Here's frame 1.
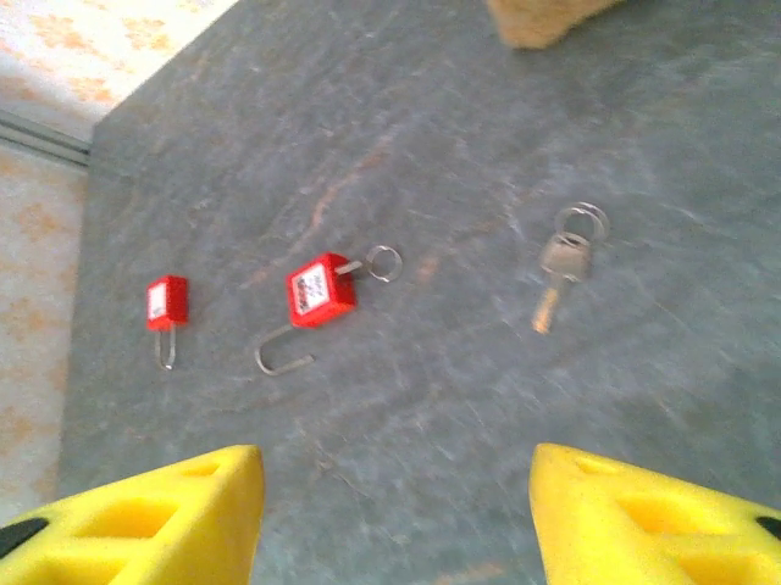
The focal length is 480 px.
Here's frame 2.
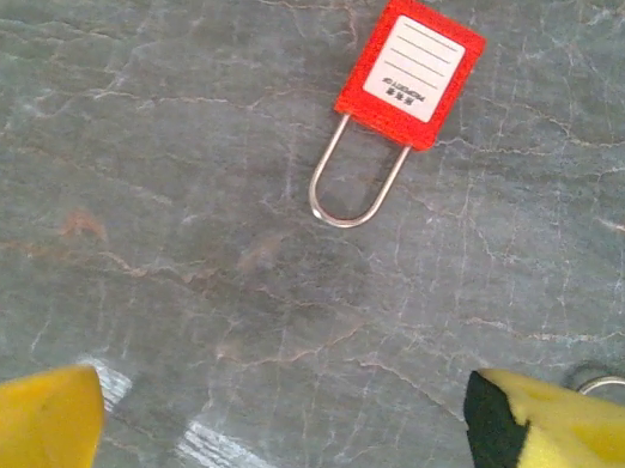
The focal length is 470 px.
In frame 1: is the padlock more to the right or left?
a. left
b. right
a
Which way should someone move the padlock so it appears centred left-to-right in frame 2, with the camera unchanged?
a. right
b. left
b
